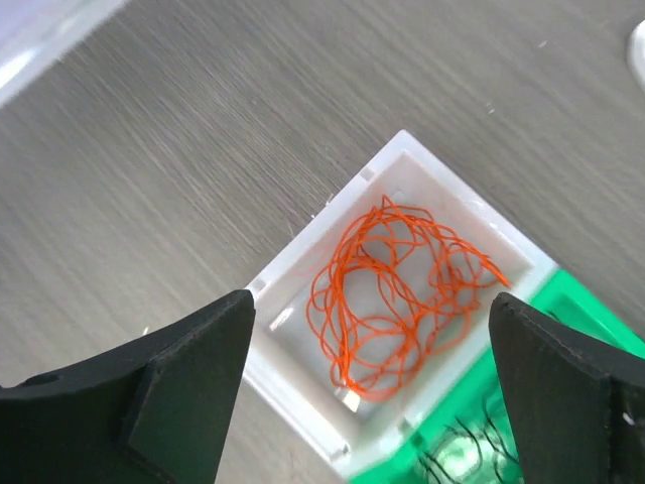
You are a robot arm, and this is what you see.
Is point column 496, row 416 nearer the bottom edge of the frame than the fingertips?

yes

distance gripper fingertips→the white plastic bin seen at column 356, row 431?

about 16.8 centimeters

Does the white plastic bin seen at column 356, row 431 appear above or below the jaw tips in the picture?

below

